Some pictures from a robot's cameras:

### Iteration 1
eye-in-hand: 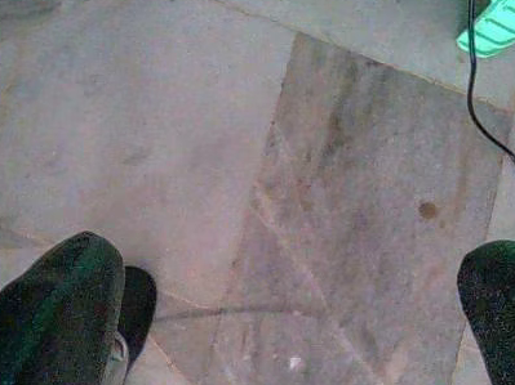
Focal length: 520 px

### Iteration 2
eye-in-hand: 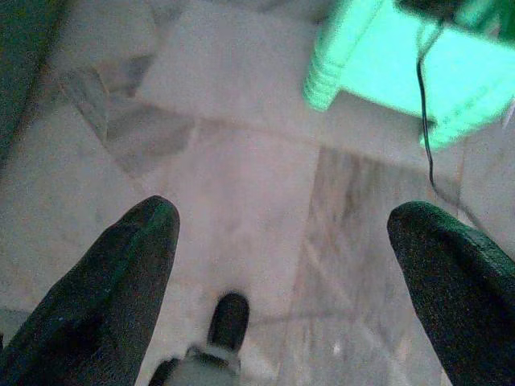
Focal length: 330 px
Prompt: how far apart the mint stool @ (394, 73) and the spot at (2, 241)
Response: 835 millimetres

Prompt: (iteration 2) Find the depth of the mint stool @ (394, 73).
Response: 542 millimetres

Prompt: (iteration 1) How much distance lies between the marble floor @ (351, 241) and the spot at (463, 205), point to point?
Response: 164 millimetres

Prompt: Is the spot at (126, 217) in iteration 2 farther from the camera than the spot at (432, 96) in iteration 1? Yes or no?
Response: no

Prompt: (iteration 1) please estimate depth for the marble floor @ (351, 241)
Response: 680 millimetres

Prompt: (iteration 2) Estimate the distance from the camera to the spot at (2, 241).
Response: 685 millimetres

